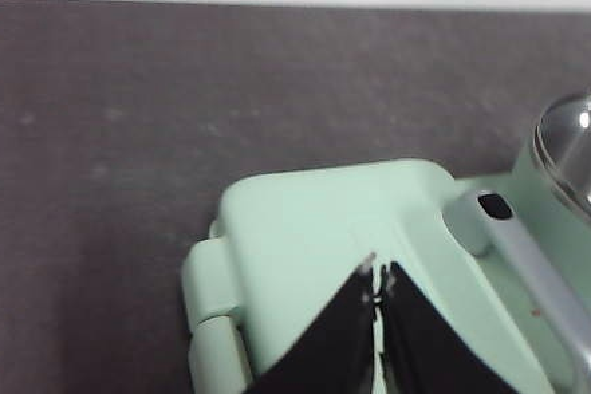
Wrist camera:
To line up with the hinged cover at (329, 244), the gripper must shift left.
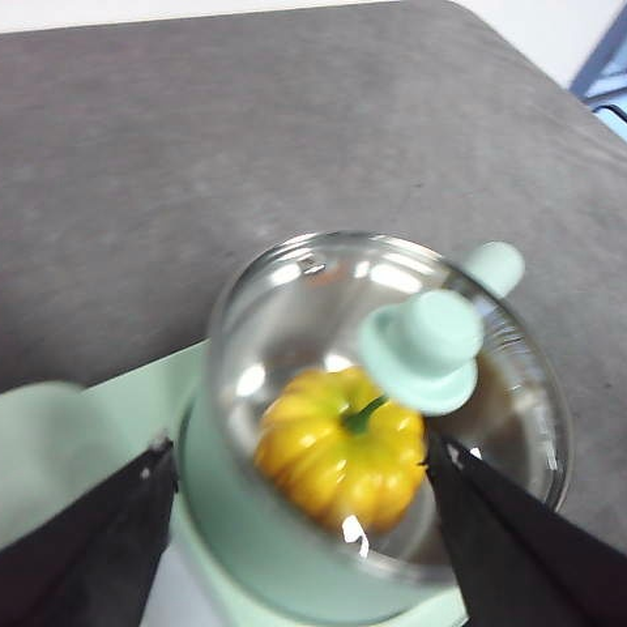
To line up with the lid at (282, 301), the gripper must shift left.
